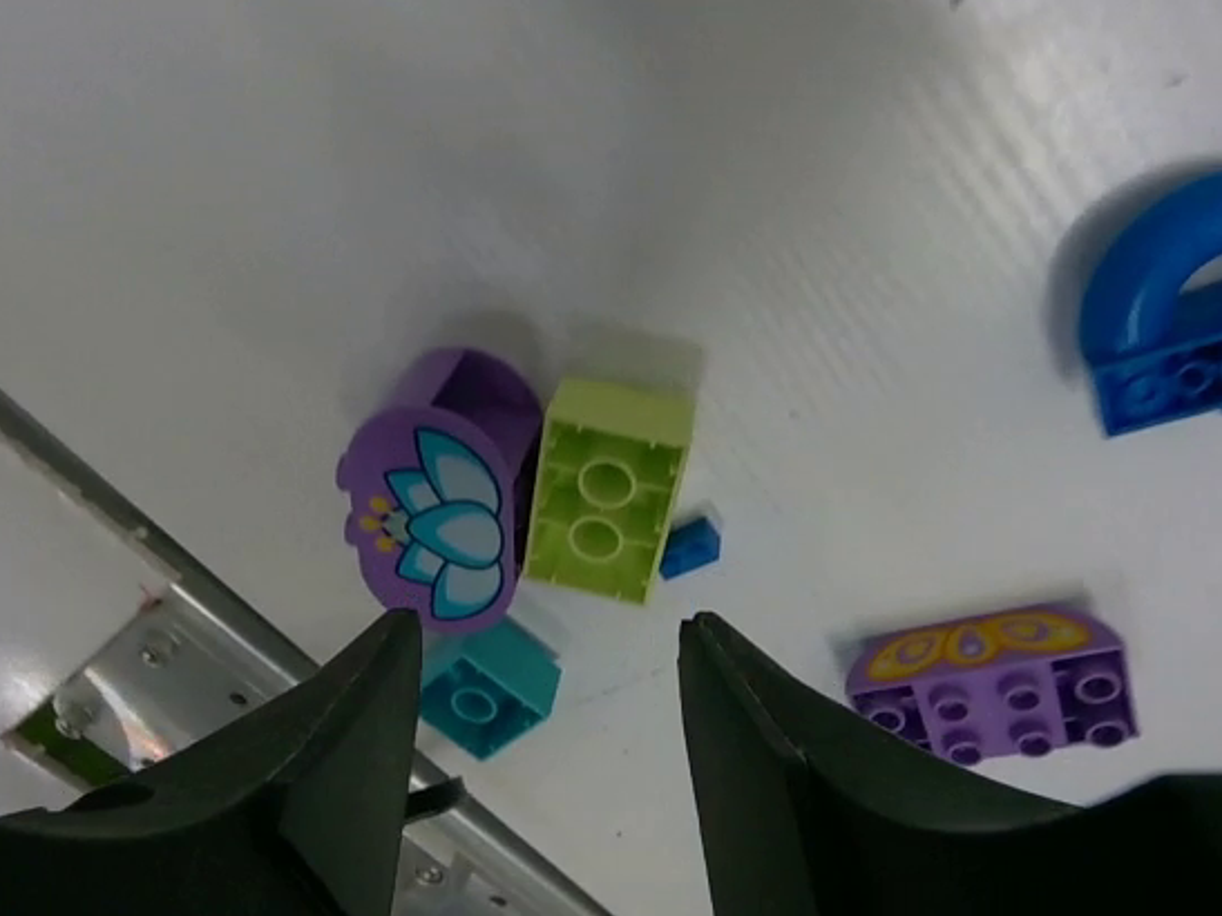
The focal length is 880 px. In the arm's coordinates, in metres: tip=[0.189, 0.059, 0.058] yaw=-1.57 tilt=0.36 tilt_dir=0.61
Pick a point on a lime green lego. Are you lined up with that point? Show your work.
Lime green lego: at (615, 439)
Where the gripper would land: (600, 468)
Gap right in the picture ≈ 0.003 m
Gap up in the picture ≈ 0.006 m
Picture right, in the arm's axes = (cos(yaw), sin(yaw)) = (cos(-1.57), sin(-1.57)) = (0.001, -1.000)
Picture up, in the arm's axes = (-sin(yaw), cos(yaw)) = (1.000, 0.001)
Move = gap right · picture right + gap up · picture up = 0.003 · (0.001, -1.000) + 0.006 · (1.000, 0.001) = (0.006, -0.003) m
Target = tip + move = (0.189, 0.059) + (0.006, -0.003) = (0.195, 0.056) m
Length of the move = √(0.006² + (-0.003)²) = 0.007 m
Lined up (within 0.02 m)? 0.007 < 0.02, so yes
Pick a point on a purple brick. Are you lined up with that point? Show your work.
Purple brick: at (1022, 680)
Where the gripper would land: (600, 468)
Gap right in the picture ≈ 0.101 m
Gap up in the picture ≈ -0.047 m
Picture right, in the arm's axes = (cos(yaw), sin(yaw)) = (cos(-1.57), sin(-1.57)) = (0.001, -1.000)
Picture up, in the arm's axes = (-sin(yaw), cos(yaw)) = (1.000, 0.001)
Move = gap right · picture right + gap up · picture up = 0.101 · (0.001, -1.000) + (-0.047) · (1.000, 0.001) = (-0.047, -0.101) m
Target = tip + move = (0.189, 0.059) + (-0.047, -0.101) = (0.142, -0.042) m
Length of the move = √((-0.047)² + (-0.101)²) = 0.111 m
Lined up (within 0.02 m)? 0.111 ≥ 0.02, so no
